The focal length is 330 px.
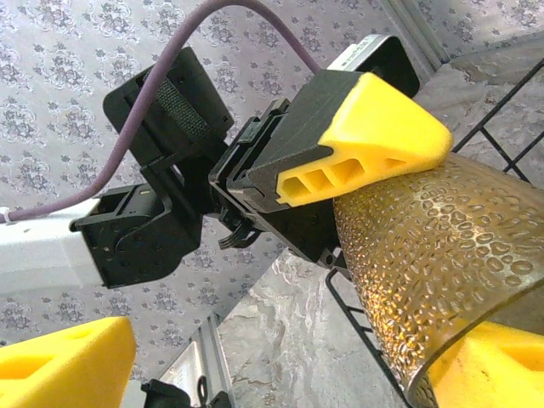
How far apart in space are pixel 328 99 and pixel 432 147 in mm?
41

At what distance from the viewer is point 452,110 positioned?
21.73 inches

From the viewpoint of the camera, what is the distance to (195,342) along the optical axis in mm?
679

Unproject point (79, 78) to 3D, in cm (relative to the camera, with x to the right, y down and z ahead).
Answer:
(-31.8, -20.7, 53.9)

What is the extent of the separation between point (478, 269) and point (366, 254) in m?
0.034

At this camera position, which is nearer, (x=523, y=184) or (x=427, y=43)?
(x=523, y=184)

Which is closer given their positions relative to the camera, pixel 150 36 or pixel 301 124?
pixel 301 124

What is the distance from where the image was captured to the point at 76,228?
229 mm

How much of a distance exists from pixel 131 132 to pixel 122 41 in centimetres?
46.8

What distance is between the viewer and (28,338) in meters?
0.613

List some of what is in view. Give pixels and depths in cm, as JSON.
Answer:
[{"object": "cup", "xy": [442, 255], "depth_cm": 8.3}]

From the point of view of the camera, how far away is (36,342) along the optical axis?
74mm

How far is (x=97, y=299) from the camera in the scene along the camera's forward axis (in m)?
0.633

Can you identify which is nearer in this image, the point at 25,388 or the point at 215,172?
the point at 25,388

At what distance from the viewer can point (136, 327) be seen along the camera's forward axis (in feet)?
2.198

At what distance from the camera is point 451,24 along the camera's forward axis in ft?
2.067

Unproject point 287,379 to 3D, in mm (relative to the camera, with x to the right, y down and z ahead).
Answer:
(19, 233, 438)

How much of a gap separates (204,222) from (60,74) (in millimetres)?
346
